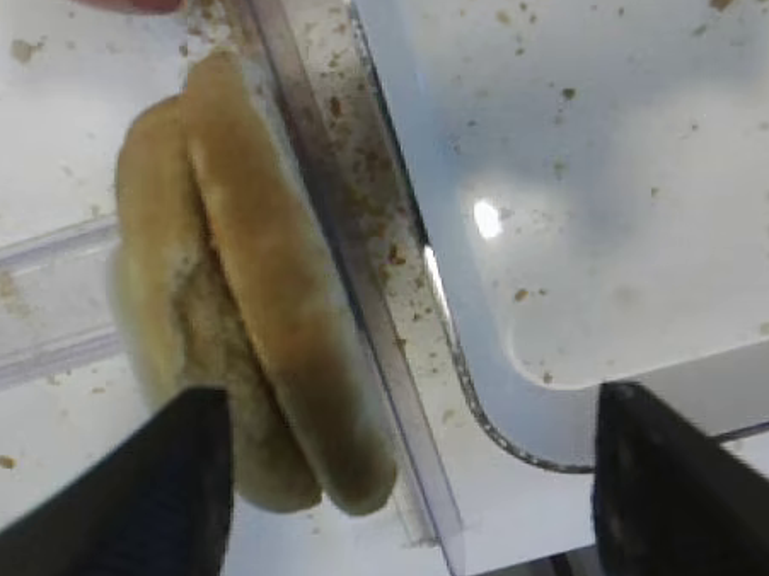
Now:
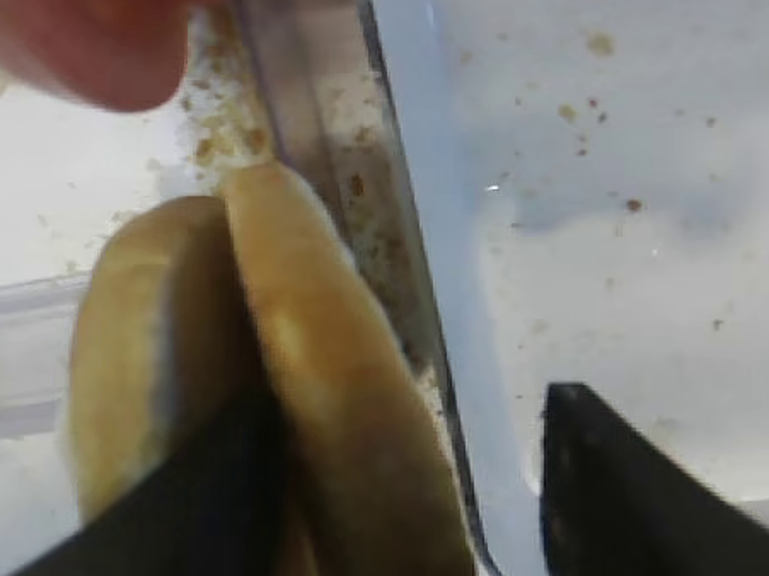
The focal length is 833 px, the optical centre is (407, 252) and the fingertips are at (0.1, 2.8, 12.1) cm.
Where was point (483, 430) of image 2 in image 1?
[470, 321]
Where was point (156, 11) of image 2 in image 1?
out of view
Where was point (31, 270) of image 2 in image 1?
[59, 218]
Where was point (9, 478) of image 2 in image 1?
[50, 424]
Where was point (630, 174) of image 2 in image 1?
[563, 66]
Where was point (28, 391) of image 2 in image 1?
[63, 334]
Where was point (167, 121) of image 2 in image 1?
[171, 67]
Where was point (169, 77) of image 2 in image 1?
out of view
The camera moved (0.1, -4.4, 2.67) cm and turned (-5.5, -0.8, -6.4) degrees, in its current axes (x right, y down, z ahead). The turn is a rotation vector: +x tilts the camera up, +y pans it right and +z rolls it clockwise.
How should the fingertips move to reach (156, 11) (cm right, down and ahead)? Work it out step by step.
Same point in image 1: out of view, so can't triangulate
Depth: about 12.3 cm
Right of the camera = (x - centre x) * depth / focal length = (156 - 407) * 12.3 / 833 = -3.7 cm
Down from the camera = (y - centre y) * depth / focal length = (11 - 252) * 12.3 / 833 = -3.6 cm
From the fingertips = (right, down, depth) - fingertips = (-3.7, -3.6, 12.3) - (0.1, 2.8, 12.1) = (-3.8, -6.4, 0.2) cm
If I closed now, would that point be between the fingertips? no
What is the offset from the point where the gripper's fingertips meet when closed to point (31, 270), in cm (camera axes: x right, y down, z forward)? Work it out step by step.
Same point in image 1: (59, 218)
Lens distortion: small
With the camera's turn undone = (59, 218) rotated by (5.5, 0.8, 6.4) degrees = (79, 100)
Disparity in y = 100 - 270 = -170 px
Pixels from centre = 100 - 252 = -152 px
Depth = (focal length * move down - pixels from centre * move ahead) / disparity = (833 * (-4.4) - (-152) * 2.67) / (-170) = (-3665.2 - (-405.84)) / (-170) = -3259.36 / (-170) = 19.2 cm
Right of the camera = (x - centre x) * depth / focal length = (31 - 407) * 19.2 / 833 = -8.7 cm
Down from the camera = (y - centre y) * depth / focal length = (270 - 252) * 19.2 / 833 = 0.4 cm
From the fingertips = (right, down, depth) - fingertips = (-8.7, 0.4, 19.2) - (0.1, 2.8, 12.1) = (-8.8, -2.4, 7.1) cm
If I closed now, would that point be between the fingertips? no
